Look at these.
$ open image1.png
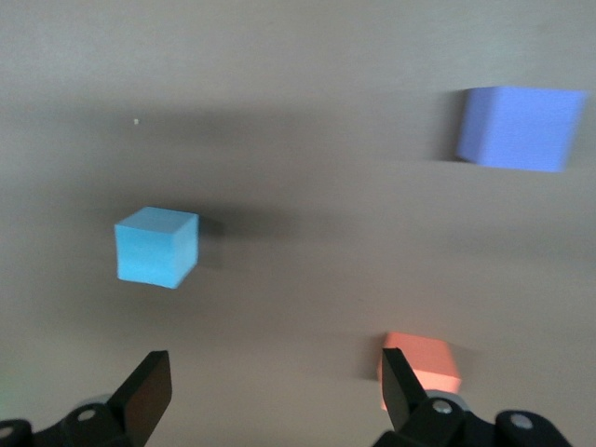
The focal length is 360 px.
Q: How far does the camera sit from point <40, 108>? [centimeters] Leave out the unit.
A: 37.1
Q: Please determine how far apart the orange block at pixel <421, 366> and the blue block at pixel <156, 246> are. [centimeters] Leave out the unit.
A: 29.0
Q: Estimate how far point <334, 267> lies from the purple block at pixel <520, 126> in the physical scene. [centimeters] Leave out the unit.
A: 21.5
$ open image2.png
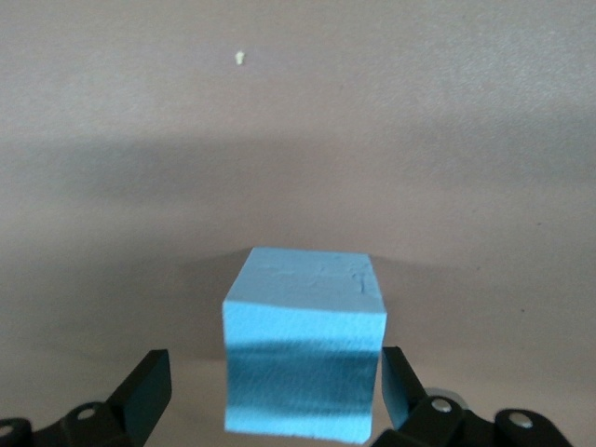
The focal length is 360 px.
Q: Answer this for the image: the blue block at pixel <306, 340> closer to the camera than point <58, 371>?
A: Yep.
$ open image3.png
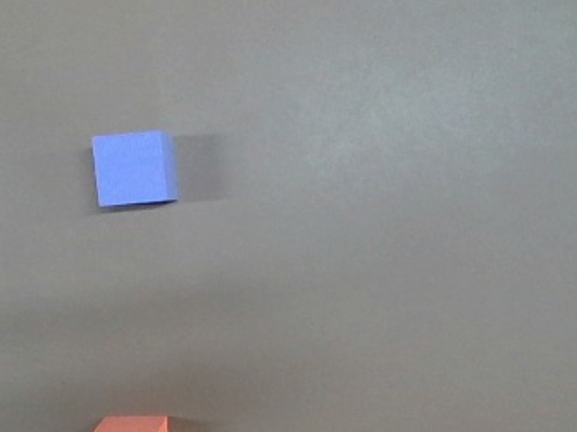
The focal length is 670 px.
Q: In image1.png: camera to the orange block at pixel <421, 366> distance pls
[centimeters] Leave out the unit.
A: 36.8
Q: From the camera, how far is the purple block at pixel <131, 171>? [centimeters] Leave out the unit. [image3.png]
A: 56.2
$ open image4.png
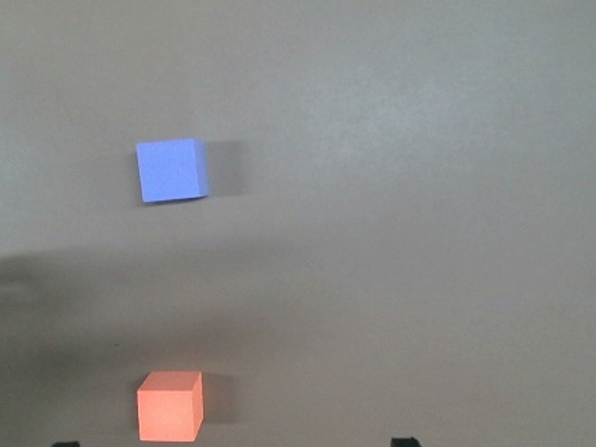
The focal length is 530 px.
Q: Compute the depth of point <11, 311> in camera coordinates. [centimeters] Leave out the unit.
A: 60.7
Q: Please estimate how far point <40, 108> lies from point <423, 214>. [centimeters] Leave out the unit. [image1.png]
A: 40.9
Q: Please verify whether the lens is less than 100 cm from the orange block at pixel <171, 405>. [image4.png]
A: Yep.
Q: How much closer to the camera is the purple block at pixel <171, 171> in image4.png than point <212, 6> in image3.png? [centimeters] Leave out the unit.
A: 8.5
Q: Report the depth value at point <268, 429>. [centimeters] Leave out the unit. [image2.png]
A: 13.8
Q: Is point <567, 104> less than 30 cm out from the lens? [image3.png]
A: Nope.
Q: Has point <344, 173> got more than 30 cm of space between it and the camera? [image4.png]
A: Yep.
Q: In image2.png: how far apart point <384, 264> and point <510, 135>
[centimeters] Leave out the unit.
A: 8.2
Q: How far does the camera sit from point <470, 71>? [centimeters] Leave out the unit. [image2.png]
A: 15.3
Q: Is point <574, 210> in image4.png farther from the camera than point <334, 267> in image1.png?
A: Yep.
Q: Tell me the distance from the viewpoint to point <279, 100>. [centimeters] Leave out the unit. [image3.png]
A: 62.0
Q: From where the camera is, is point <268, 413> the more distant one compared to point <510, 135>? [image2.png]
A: Nope.
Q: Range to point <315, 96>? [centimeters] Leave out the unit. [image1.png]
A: 33.5
